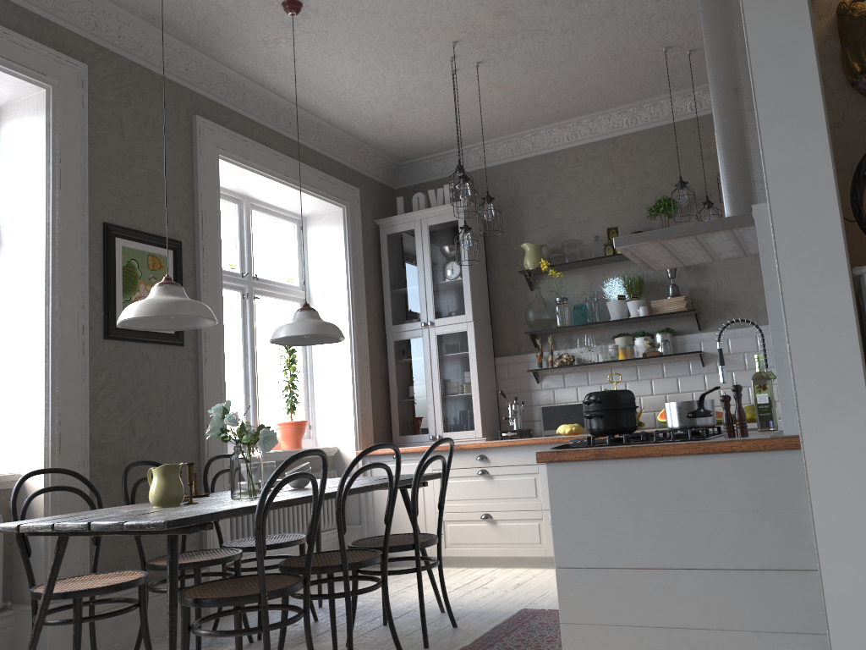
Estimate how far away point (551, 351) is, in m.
5.822
